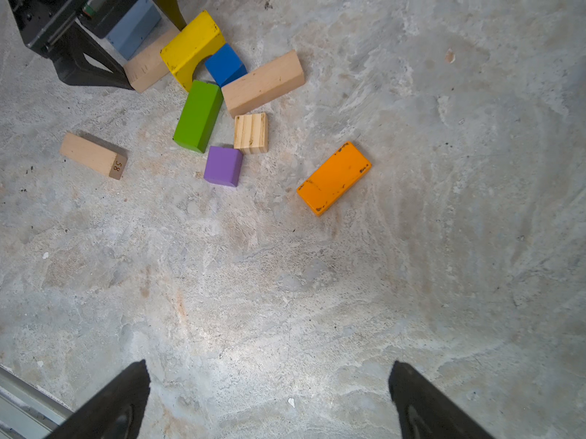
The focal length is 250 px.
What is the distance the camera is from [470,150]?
21.9 cm

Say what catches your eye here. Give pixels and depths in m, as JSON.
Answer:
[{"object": "yellow arch", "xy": [191, 45], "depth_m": 0.232}]

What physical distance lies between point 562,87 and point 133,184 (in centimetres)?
38.0

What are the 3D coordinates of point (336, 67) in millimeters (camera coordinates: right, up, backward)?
(37, 131, -243)

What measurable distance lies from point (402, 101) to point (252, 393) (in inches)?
10.73

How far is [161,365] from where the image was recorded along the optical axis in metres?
0.22

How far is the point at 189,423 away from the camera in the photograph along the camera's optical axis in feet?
0.68

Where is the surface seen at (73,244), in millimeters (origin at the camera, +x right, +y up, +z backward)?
(-246, -26, -249)

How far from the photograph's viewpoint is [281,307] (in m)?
0.21

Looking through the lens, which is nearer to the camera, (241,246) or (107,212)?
(241,246)

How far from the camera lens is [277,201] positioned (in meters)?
0.23

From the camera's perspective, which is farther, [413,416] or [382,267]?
[382,267]

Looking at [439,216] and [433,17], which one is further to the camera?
[433,17]

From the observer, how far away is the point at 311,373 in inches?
8.06

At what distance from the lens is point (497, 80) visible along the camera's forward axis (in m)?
0.23

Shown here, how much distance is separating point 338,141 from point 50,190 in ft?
1.07

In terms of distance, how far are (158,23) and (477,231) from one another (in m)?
0.37

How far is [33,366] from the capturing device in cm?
23.4
